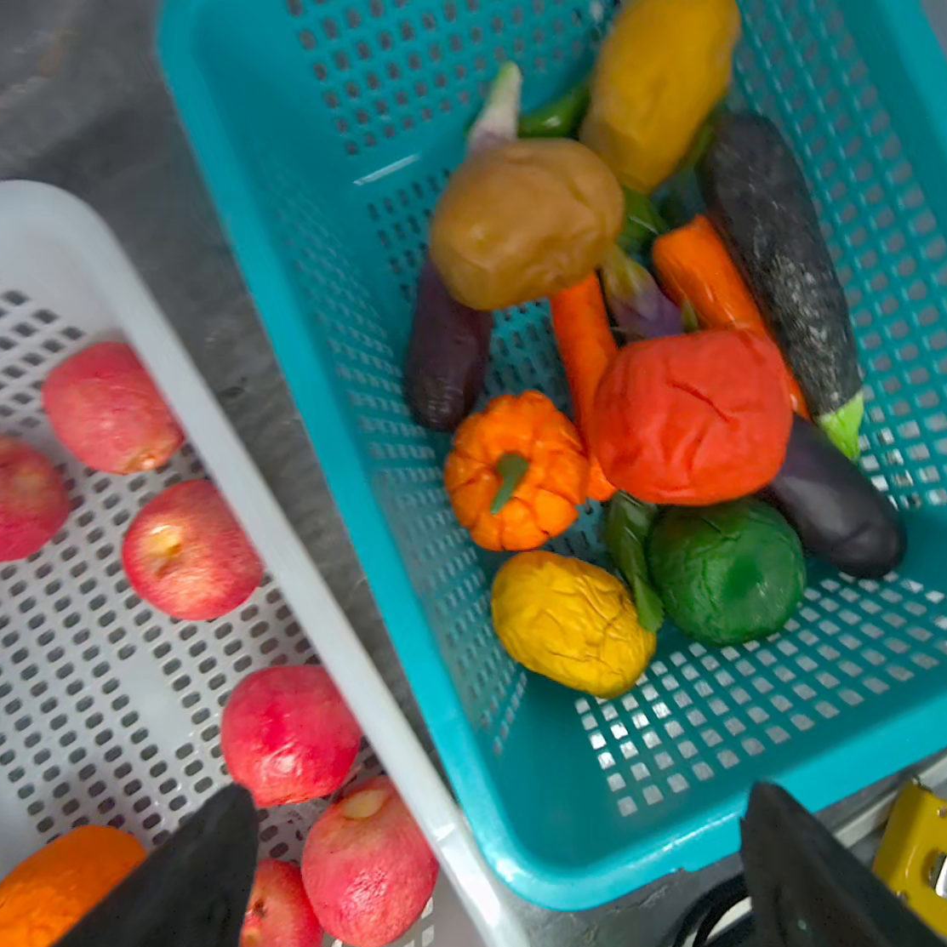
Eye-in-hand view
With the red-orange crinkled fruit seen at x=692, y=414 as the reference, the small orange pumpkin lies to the left in the picture.
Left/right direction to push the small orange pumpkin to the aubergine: right.
